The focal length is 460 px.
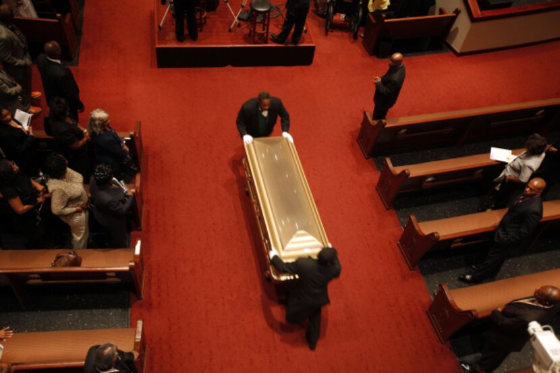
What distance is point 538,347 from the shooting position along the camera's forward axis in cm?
317

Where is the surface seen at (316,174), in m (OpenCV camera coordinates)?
(0.41, -0.14, 5.21)

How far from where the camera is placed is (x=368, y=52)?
6738 mm

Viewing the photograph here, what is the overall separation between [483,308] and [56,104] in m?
4.02

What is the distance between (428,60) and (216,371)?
5.24m

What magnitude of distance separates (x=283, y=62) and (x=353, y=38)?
1.33 m

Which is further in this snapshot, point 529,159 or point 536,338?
point 529,159

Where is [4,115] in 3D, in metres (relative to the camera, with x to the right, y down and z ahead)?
(-2.32, -0.60, 3.89)

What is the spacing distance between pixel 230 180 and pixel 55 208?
1873mm

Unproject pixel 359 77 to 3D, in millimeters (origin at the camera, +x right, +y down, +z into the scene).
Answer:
(1092, -1496, 6355)

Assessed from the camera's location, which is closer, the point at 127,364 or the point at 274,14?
the point at 127,364

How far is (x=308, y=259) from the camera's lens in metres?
3.52

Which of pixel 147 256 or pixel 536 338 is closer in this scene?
pixel 536 338

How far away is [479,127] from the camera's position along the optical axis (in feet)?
18.3

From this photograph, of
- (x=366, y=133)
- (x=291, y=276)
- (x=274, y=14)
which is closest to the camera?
(x=291, y=276)

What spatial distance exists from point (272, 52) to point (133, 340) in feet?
13.5

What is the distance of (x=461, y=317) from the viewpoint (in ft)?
12.5

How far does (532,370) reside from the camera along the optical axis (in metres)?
3.61

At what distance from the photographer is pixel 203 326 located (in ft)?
13.1

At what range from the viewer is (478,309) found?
3.95 meters

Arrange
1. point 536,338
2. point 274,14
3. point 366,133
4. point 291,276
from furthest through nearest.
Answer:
point 274,14, point 366,133, point 291,276, point 536,338

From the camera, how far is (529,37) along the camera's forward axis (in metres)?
7.10

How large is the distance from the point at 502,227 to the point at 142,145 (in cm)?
379
